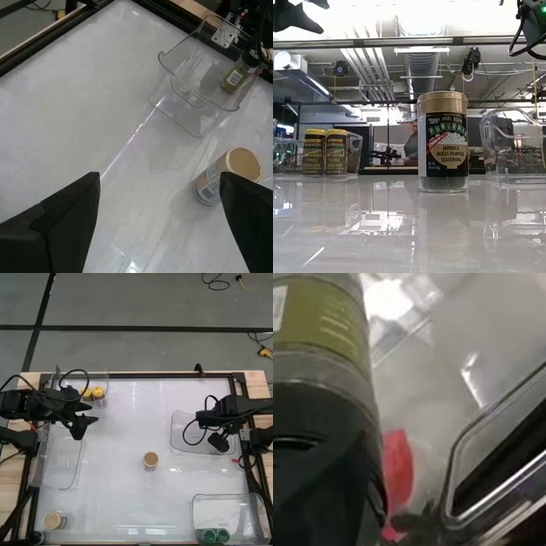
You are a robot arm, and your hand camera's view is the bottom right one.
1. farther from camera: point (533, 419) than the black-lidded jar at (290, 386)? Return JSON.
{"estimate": true}
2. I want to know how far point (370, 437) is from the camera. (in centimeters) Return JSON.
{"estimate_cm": 12.9}
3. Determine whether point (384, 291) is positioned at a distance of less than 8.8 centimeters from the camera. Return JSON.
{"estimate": false}
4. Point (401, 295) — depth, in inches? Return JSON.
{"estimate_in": 8.5}
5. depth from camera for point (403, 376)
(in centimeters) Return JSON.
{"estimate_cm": 23.8}
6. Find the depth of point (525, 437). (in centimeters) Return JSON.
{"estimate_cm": 25.2}
